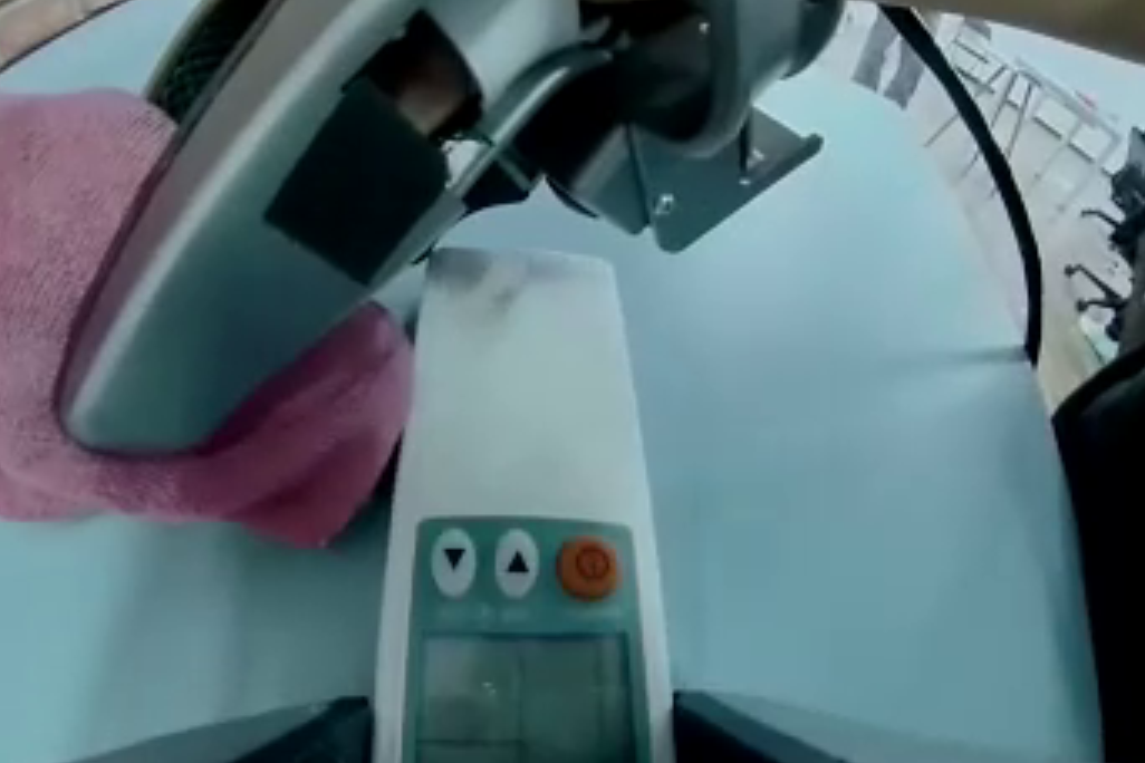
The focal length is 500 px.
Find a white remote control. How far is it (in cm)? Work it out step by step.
Location: (520, 614)
Endpoints: (385, 573), (656, 578)
Apparent span = √((656 − 385)² + (578 − 573)²) = 271 px
Physical span ≈ 5.2 cm
Depth = focal length × physical span / apparent span = 500 × 5.2 / 271 = 9.6 cm
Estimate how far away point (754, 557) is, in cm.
12.5
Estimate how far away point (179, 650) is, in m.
0.096
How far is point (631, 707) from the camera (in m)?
0.082
